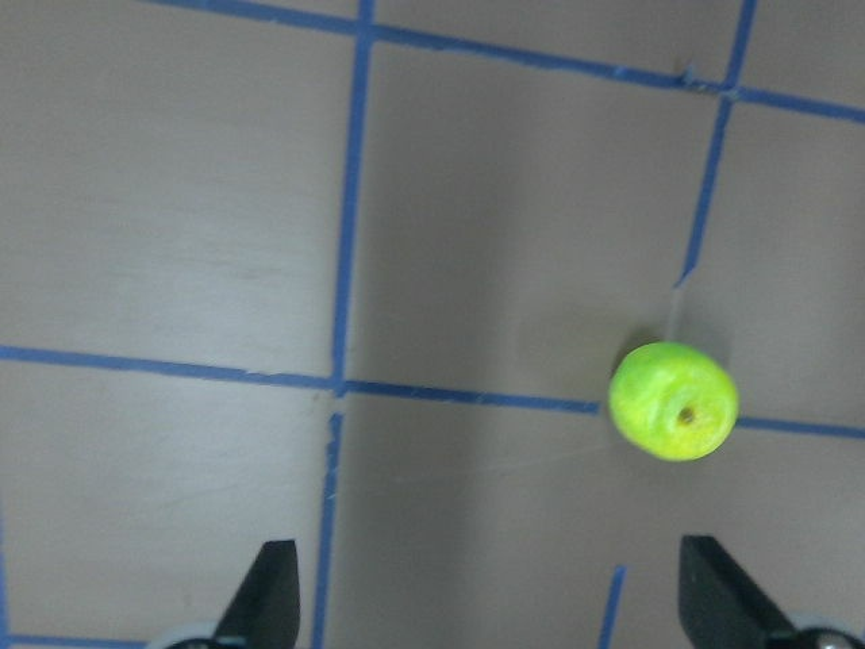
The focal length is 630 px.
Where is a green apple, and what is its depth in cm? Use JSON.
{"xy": [673, 399], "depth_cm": 44.0}
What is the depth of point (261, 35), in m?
0.45
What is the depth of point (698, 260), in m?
0.49
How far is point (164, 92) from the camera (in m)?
0.47
